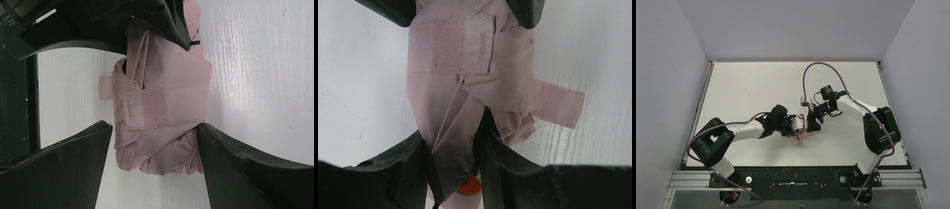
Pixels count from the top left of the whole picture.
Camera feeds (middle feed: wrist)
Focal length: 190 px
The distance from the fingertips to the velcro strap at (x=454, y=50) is 6.8 cm.
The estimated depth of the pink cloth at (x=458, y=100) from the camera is 10.1 cm.
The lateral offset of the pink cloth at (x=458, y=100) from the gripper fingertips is 0.3 cm right.
